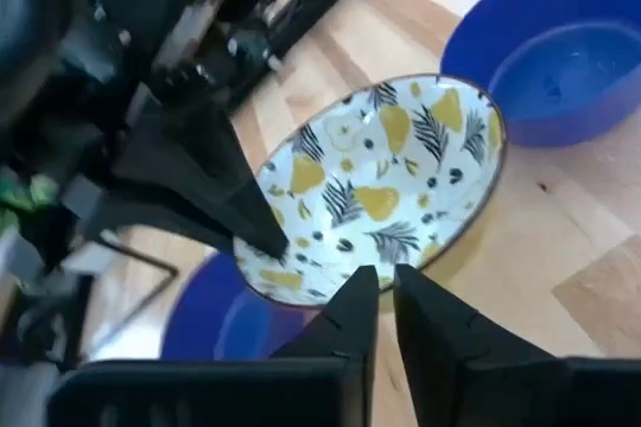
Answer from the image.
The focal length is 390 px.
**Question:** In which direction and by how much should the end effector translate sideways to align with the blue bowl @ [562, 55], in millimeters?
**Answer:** 120 right

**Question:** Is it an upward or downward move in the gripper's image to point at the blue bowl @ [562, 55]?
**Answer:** up

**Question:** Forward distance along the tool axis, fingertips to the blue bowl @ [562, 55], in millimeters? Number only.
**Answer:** 163

